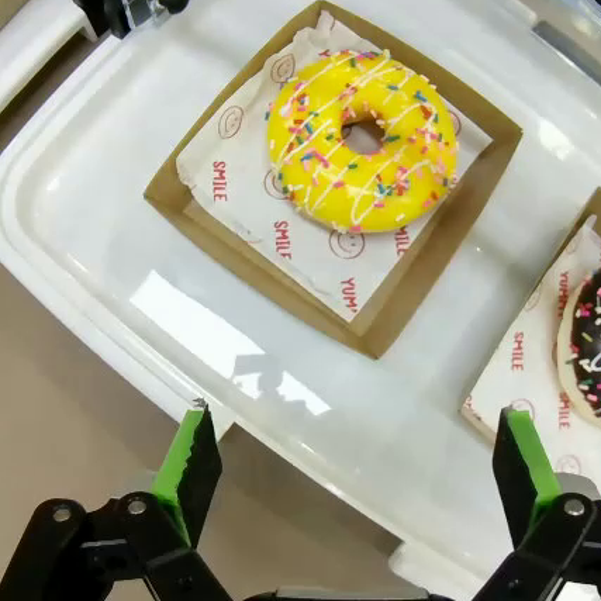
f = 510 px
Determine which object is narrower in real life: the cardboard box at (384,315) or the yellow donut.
The yellow donut

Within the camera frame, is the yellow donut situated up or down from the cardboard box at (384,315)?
Up

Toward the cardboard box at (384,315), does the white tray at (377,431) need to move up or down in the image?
Up

